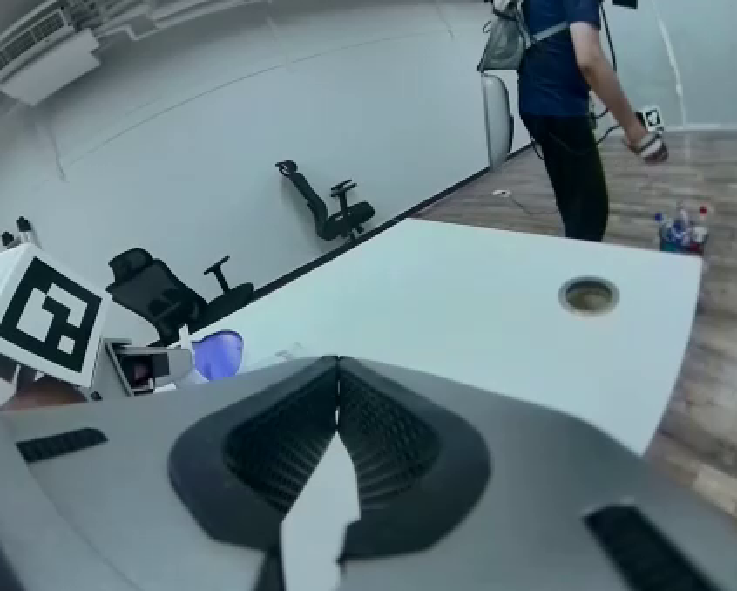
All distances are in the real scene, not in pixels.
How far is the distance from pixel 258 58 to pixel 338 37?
3.008ft

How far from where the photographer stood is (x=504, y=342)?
0.259 metres

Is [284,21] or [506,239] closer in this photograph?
[506,239]

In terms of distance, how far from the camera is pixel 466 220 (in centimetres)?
227.5

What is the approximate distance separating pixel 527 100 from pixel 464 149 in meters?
2.553

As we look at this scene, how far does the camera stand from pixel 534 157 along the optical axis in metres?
2.892

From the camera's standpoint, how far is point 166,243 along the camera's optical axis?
200.7cm

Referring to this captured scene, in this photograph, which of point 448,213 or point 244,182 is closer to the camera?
point 244,182

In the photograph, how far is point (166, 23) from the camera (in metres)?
0.972

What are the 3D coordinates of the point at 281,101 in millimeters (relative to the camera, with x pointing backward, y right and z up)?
(-1957, -817, 1817)

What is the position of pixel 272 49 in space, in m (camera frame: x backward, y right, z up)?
(-1.714, -0.903, 2.342)

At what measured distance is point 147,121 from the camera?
5.025 ft

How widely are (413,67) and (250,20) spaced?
1.920 m

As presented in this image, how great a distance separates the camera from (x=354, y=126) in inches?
91.12

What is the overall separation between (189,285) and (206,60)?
2222 mm

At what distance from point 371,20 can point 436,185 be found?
83.91 inches

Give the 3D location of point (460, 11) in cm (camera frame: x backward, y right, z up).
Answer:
(-222.8, 145.7, 377.7)

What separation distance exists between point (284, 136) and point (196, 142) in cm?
85.6

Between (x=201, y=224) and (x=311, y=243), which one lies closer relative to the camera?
(x=201, y=224)

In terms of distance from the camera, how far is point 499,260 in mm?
369

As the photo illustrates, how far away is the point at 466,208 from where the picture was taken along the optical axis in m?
2.510
